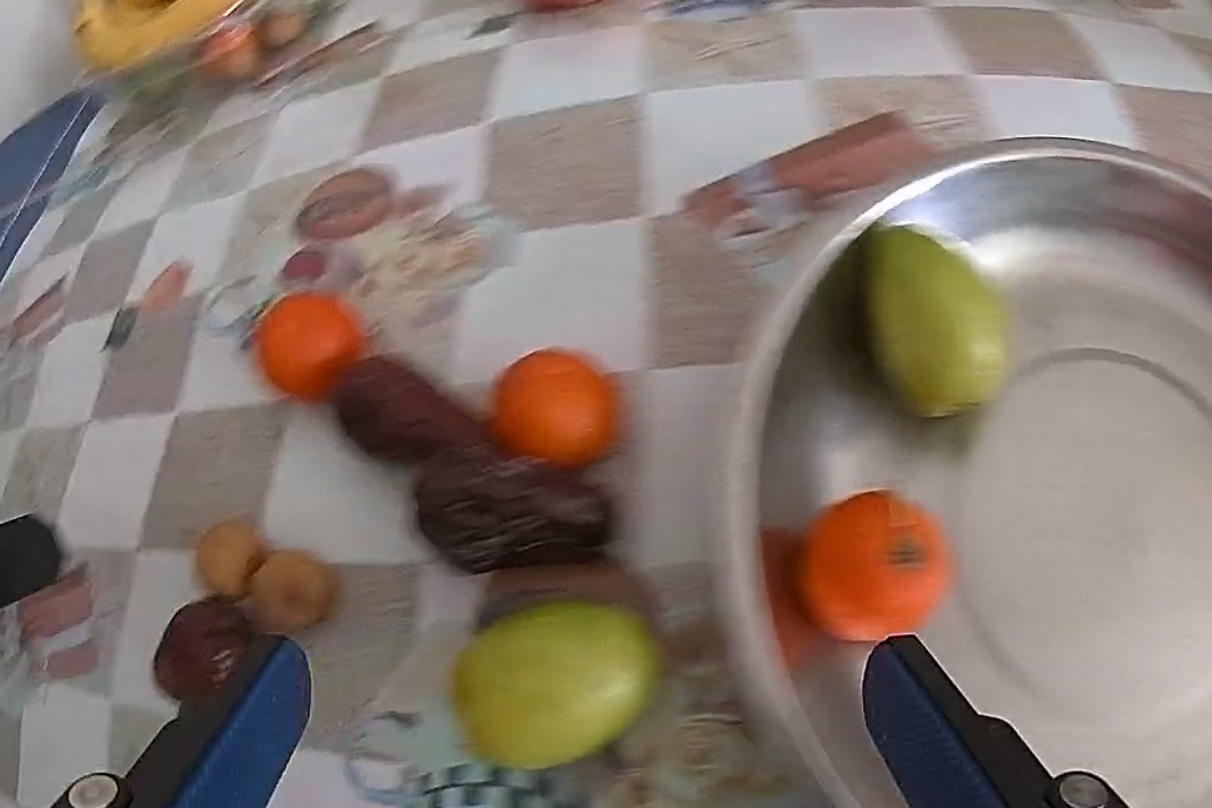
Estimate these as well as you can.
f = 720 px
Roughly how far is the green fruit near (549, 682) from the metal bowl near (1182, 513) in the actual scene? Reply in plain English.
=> approx 183 millimetres
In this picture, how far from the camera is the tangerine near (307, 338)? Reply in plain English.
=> About 224 millimetres.
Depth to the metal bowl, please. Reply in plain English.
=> Close to 154 millimetres.
